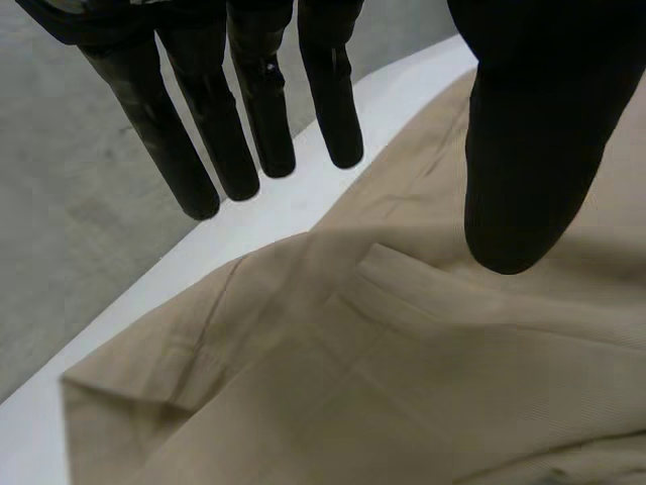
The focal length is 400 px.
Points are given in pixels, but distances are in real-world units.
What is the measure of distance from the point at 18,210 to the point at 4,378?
19.4cm

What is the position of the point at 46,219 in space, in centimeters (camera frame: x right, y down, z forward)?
(-34.0, -3.2, 48.2)

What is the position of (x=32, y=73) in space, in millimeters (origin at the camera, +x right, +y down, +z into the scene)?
(-353, -209, 476)

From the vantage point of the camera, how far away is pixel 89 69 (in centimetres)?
51.6

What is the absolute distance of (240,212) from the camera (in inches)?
21.82

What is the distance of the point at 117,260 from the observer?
0.535 m

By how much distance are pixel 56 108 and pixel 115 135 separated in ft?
0.236

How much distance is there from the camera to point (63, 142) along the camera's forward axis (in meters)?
0.495

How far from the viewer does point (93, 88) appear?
51.9 centimetres

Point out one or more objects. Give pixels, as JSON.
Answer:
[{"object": "cloth", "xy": [405, 385]}]

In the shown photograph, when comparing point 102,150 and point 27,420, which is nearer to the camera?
point 27,420

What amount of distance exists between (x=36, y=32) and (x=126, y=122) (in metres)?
0.135

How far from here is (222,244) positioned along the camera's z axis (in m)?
0.491

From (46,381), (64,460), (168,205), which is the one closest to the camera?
(64,460)

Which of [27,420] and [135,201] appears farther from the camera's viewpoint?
[135,201]

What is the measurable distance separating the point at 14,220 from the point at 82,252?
0.079 meters

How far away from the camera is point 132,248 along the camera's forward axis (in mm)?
548

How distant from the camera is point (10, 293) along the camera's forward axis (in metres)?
0.456
